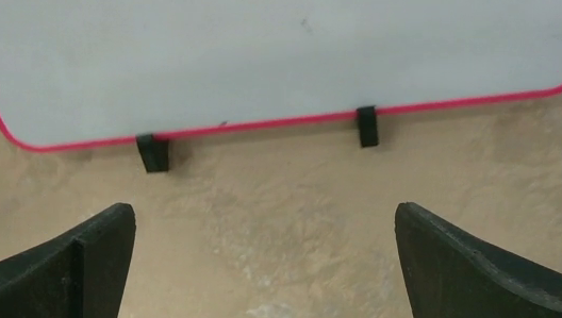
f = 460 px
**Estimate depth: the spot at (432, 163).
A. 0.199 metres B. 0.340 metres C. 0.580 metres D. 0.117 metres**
B

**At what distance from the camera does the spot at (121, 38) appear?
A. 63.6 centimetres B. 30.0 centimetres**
B

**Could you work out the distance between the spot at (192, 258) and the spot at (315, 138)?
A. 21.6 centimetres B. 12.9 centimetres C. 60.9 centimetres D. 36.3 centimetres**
B

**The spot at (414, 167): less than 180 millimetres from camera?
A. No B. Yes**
A

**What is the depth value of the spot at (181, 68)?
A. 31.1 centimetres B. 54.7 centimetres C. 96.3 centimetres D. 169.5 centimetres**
A

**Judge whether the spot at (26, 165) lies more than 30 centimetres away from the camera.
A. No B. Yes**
B

